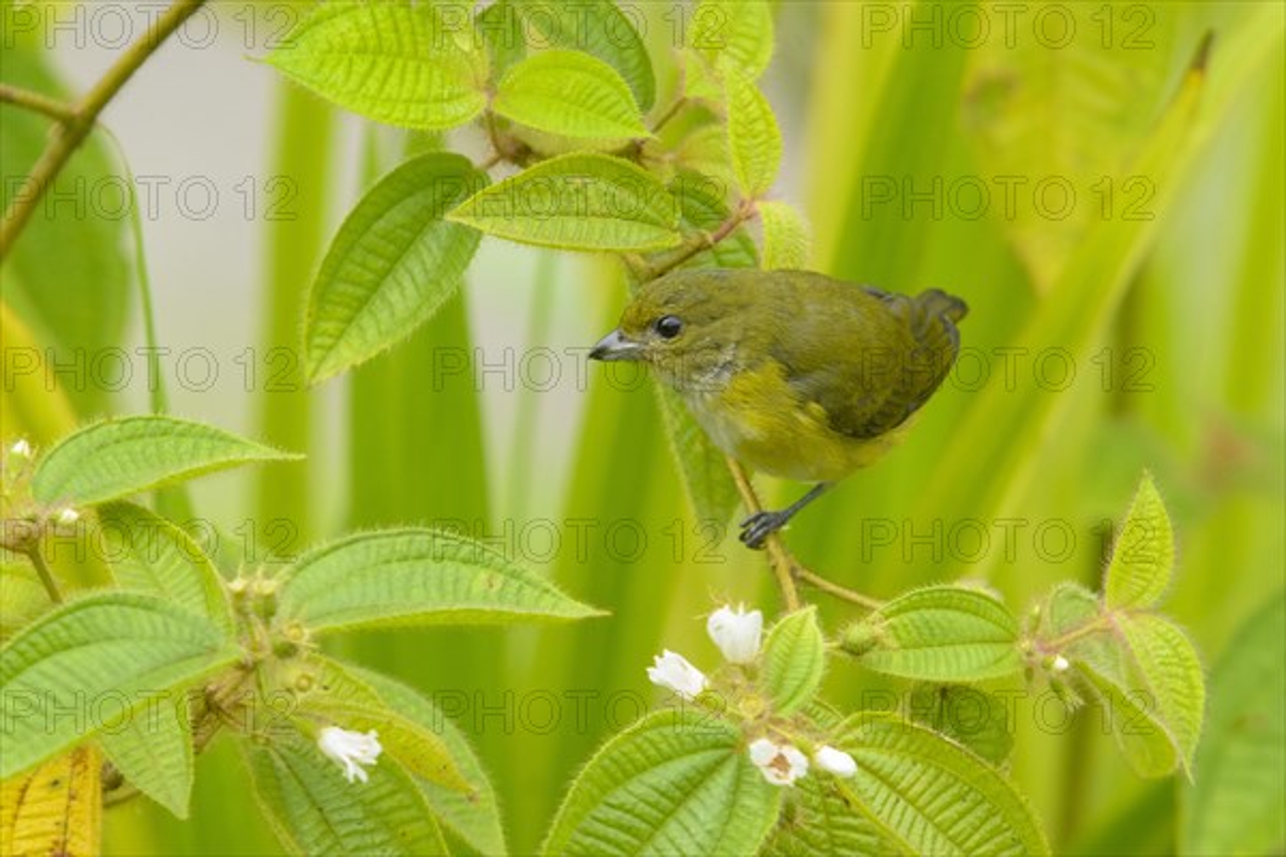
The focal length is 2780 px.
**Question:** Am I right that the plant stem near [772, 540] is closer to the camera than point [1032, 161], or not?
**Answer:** yes

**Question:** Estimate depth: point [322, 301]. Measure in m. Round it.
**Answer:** 0.60 m

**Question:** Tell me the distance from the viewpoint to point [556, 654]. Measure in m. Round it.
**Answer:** 0.84 m

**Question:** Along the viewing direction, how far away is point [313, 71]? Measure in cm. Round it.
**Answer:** 57 cm

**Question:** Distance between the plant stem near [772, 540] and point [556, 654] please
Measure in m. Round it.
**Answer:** 0.23 m

